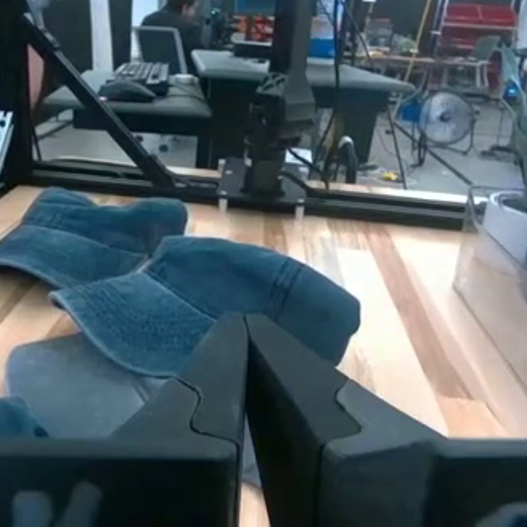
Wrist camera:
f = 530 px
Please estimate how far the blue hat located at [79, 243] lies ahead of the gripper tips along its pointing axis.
roughly 15.2 inches
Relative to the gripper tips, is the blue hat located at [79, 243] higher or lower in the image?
higher
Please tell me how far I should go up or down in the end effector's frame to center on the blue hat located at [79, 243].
down: 5.0 inches
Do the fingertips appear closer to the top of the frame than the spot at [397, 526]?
yes
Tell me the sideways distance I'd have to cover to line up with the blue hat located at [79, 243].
left: 4.8 inches
